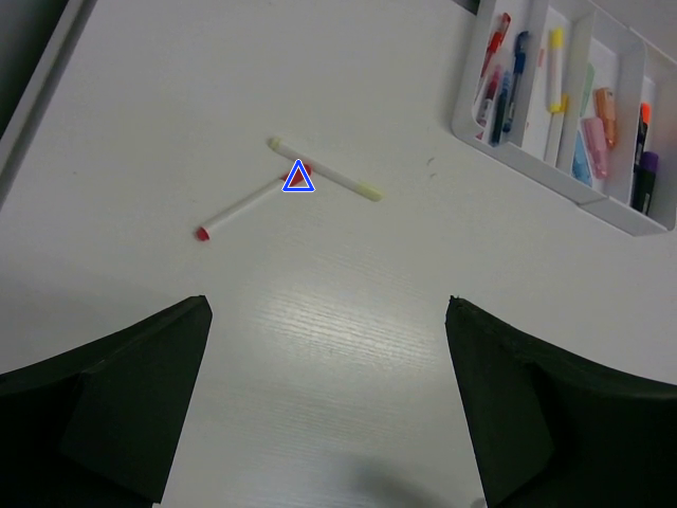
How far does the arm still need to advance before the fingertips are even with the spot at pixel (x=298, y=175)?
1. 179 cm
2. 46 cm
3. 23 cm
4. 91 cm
3.
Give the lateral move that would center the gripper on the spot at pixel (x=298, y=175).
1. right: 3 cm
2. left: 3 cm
2.
